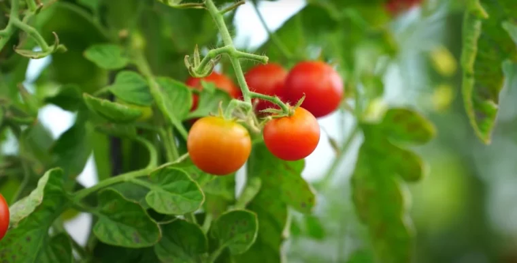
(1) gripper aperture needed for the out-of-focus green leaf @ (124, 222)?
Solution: 1.0 inches, roughly.
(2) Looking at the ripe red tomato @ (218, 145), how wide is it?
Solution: About 1.1 inches.
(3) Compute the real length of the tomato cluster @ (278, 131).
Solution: It comes to about 3.1 inches.
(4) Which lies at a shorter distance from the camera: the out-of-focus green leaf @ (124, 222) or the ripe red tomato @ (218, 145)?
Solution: Looks like the ripe red tomato.
